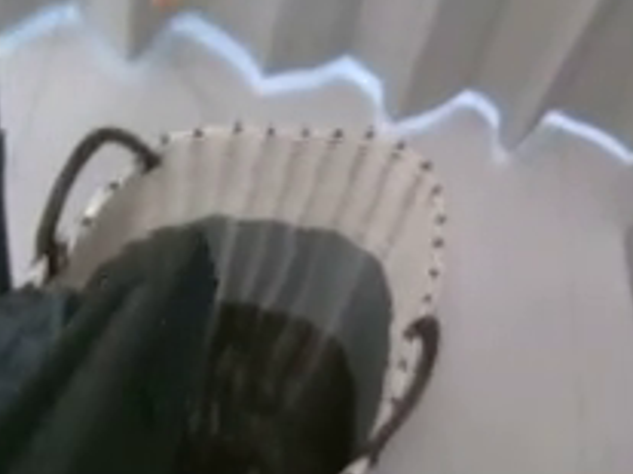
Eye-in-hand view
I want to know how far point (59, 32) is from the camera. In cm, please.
153.0 cm
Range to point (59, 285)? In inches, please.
33.6 in
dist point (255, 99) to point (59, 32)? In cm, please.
28.9 cm
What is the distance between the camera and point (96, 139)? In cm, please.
84.0 cm
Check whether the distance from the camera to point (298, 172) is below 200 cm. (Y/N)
Y
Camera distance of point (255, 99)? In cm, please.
154.5 cm
